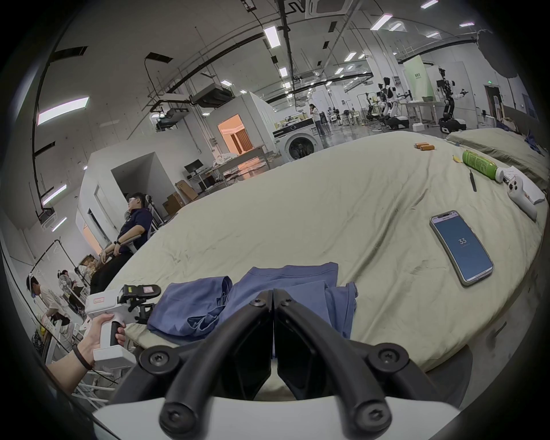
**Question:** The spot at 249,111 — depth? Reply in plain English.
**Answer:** Depth: 586.0 centimeters.

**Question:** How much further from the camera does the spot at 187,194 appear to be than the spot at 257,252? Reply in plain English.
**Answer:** Close to 499.4 centimeters.

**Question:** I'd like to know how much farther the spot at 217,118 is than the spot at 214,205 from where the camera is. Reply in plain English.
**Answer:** 515.8 centimeters, approximately.

